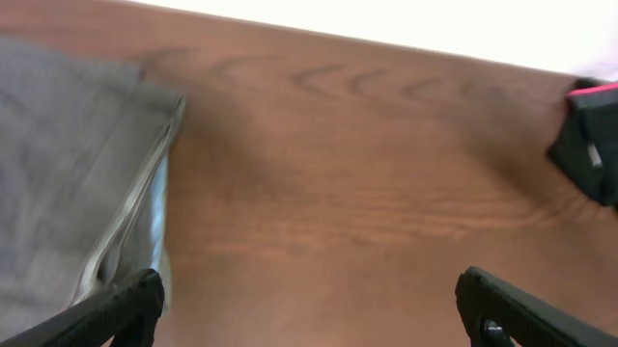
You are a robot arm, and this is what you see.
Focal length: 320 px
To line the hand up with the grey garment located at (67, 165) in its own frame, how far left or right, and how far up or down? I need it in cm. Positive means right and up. [-19.8, -3.2]
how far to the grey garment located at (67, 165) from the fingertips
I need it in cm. 25.5
